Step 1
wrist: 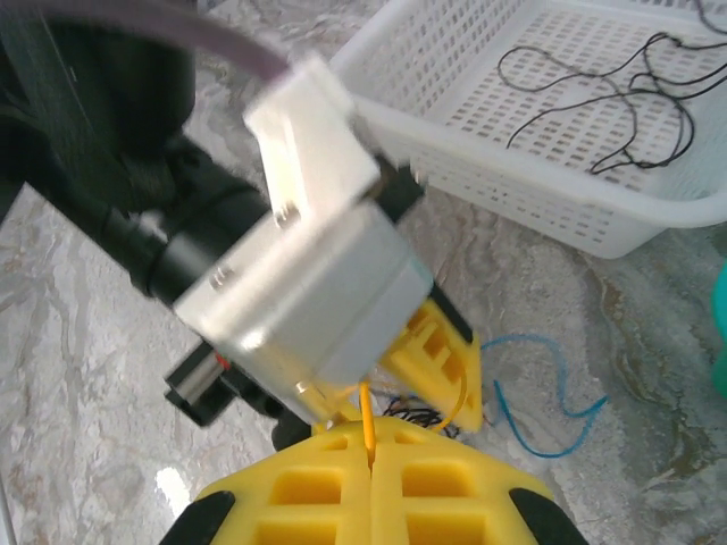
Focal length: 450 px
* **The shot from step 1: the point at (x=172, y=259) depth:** 15 cm
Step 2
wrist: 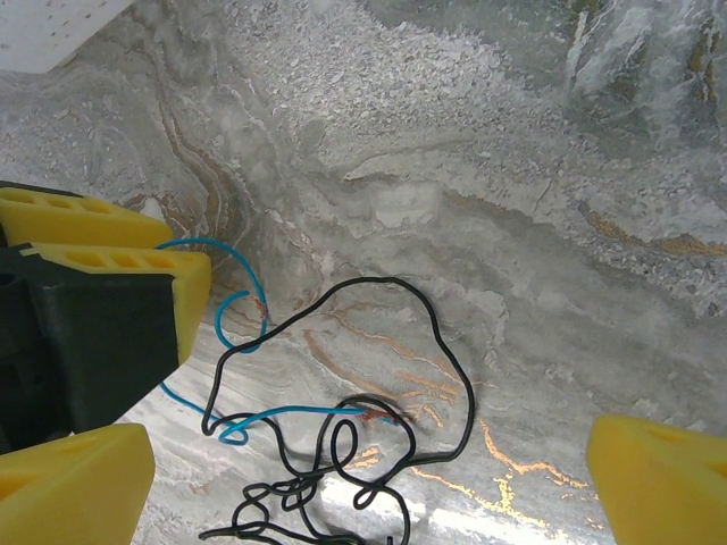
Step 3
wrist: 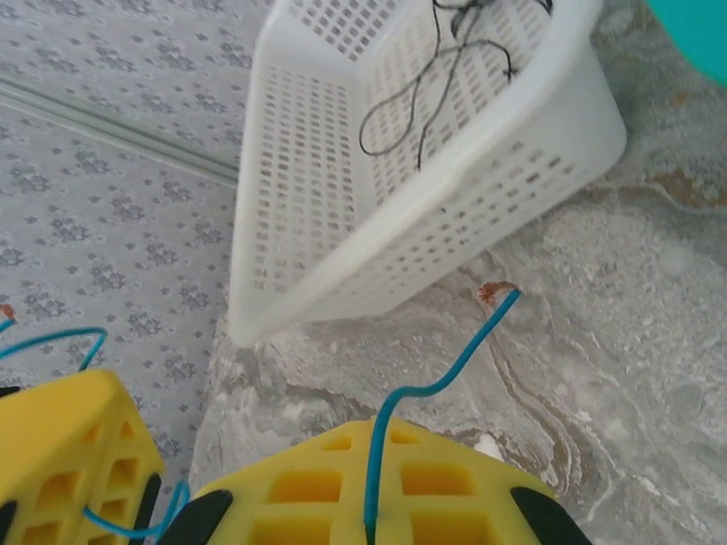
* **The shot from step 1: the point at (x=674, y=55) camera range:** 39 cm
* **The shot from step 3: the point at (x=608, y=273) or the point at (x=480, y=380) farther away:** the point at (x=480, y=380)
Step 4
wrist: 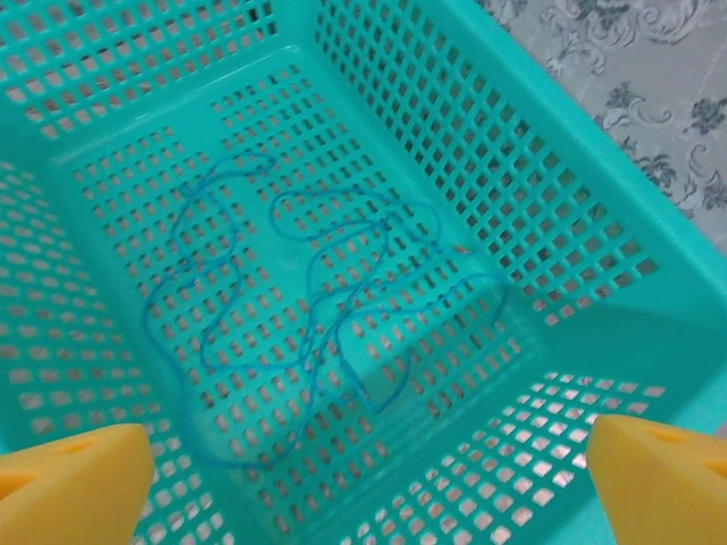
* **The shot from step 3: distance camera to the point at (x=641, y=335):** 18 cm
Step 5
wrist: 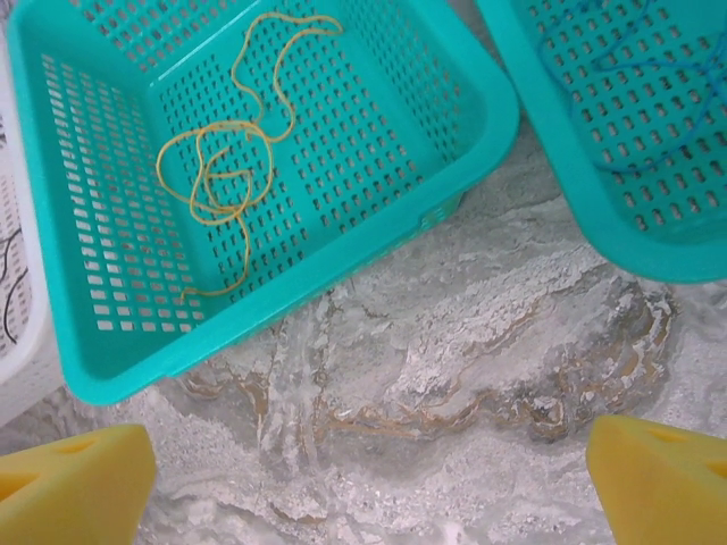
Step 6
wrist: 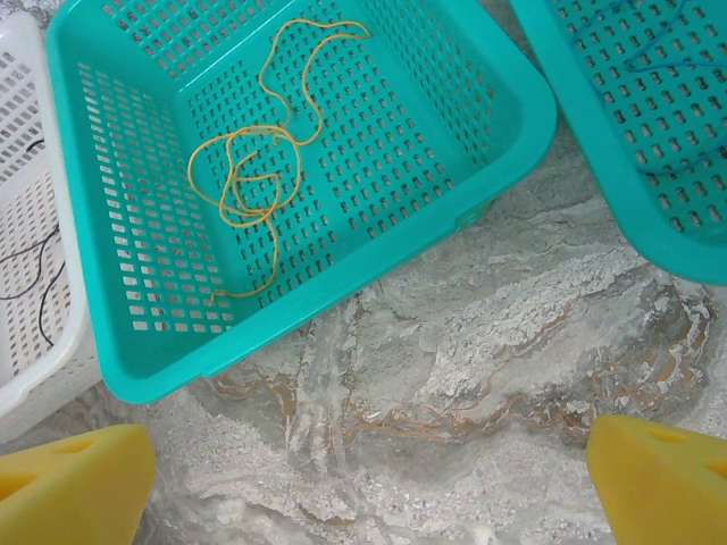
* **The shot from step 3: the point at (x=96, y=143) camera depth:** 70 cm
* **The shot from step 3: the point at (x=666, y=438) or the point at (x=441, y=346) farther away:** the point at (x=441, y=346)
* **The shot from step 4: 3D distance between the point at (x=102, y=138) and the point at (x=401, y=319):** 22 cm
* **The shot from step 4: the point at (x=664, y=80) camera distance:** 16 cm
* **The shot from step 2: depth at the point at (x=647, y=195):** 12 cm
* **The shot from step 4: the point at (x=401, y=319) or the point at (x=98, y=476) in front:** the point at (x=98, y=476)
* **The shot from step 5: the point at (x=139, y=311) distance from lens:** 28 cm
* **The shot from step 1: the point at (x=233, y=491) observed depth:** 6 cm
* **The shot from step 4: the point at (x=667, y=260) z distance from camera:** 18 cm
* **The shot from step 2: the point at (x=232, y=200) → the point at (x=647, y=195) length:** 15 cm
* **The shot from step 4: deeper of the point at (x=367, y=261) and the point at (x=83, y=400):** the point at (x=367, y=261)
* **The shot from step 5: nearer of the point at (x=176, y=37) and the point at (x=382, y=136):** the point at (x=382, y=136)
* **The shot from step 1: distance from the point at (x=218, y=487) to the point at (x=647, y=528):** 26 cm
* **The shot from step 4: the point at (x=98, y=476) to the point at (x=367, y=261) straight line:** 21 cm
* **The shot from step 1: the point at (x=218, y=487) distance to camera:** 7 cm
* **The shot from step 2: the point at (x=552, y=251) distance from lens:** 13 cm
